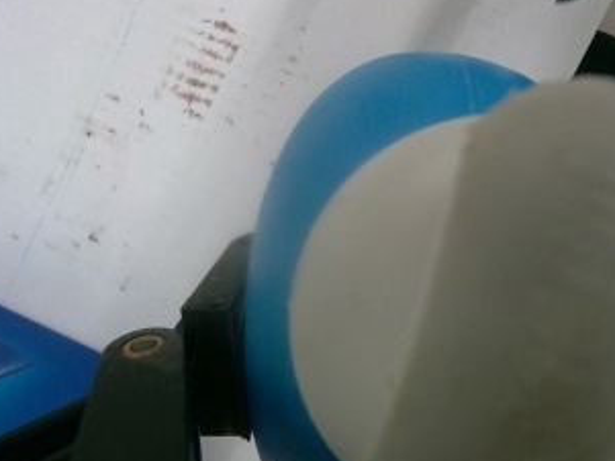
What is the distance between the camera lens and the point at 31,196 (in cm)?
34.8

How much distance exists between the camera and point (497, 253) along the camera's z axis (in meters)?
0.054

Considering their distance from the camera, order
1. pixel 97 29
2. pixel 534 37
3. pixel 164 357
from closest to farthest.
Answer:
pixel 164 357 → pixel 534 37 → pixel 97 29

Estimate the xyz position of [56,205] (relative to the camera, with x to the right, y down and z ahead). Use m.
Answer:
(-0.184, -0.019, 0.347)

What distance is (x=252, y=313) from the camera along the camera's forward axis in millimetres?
79

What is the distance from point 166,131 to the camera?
335 mm

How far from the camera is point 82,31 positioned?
0.339 meters

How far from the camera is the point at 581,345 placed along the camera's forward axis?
5.3cm

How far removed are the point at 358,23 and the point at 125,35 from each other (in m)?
0.169

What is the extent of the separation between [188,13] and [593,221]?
0.340m

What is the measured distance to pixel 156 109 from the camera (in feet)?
1.099

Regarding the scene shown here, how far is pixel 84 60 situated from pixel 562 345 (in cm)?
37.3

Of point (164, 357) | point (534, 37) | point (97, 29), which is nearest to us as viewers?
point (164, 357)

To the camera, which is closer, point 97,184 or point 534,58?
point 534,58

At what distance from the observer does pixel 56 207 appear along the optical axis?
1.137 ft

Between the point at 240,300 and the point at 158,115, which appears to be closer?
the point at 240,300

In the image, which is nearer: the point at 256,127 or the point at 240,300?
the point at 240,300

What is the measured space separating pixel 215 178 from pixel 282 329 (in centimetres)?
27.2

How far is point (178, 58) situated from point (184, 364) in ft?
1.005

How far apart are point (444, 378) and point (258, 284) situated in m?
0.036

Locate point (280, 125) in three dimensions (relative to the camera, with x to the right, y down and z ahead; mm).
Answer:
(-18, -76, 325)

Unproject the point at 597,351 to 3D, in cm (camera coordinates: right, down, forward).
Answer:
(3.7, 1.6, 5.3)

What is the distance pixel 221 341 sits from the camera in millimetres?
79
